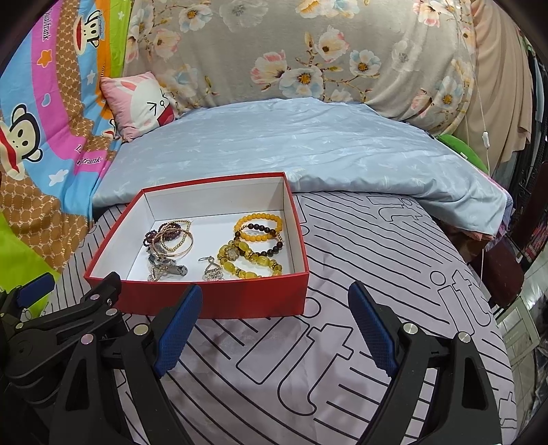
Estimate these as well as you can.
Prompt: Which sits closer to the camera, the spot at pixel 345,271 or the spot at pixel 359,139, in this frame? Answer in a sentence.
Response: That would be the spot at pixel 345,271.

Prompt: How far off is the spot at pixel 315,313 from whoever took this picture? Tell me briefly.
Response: Looks like 7.7 inches.

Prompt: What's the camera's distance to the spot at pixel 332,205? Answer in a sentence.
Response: I'd say 13.2 inches.

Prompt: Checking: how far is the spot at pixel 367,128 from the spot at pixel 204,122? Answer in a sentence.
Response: The distance is about 25.0 inches.

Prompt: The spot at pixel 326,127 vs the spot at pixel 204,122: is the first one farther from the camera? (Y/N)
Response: N

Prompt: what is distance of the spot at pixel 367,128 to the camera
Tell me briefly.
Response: 26.3 inches from the camera.

